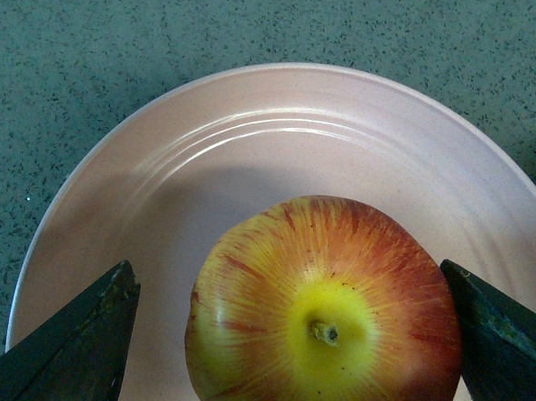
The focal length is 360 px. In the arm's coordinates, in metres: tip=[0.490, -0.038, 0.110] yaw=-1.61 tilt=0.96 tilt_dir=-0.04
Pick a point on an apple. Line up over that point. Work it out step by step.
Apple: pixel (320, 302)
Where the gripper would land: (278, 265)
Error right in the picture ≈ 0.007 m
Error up in the picture ≈ -0.012 m
Picture right, in the arm's axes = (cos(yaw), sin(yaw)) = (cos(-1.61), sin(-1.61)) = (-0.039, -0.999)
Picture up, in the arm's axes = (-sin(yaw), cos(yaw)) = (0.999, -0.039)
Move = error right · picture right + error up · picture up = 0.007 · (-0.039, -0.999) + (-0.012) · (0.999, -0.039) = (-0.012, -0.007) m
Goal = tip + move = (0.490, -0.038) + (-0.012, -0.007) = (0.478, -0.045) m
Distance to move = √((-0.012)² + (-0.007)²) = 0.014 m
Lined up before the move (within 0.02 m)? 0.014 < 0.02, so yes
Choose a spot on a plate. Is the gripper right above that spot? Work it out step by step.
Plate: pixel (248, 139)
Where the gripper would land: (278, 265)
Error right in the picture ≈ -0.009 m
Error up in the picture ≈ 0.066 m
Picture right, in the arm's axes = (cos(yaw), sin(yaw)) = (cos(-1.61), sin(-1.61)) = (-0.039, -0.999)
Picture up, in the arm's axes = (-sin(yaw), cos(yaw)) = (0.999, -0.039)
Move = error right · picture right + error up · picture up = -0.009 · (-0.039, -0.999) + 0.066 · (0.999, -0.039) = (0.066, 0.006) m
Goal = tip + move = (0.490, -0.038) + (0.066, 0.006) = (0.556, -0.032) m
Distance to move = √(0.066² + 0.006²) = 0.066 m
Lined up (within 0.02 m)? 0.066 ≥ 0.02, so no
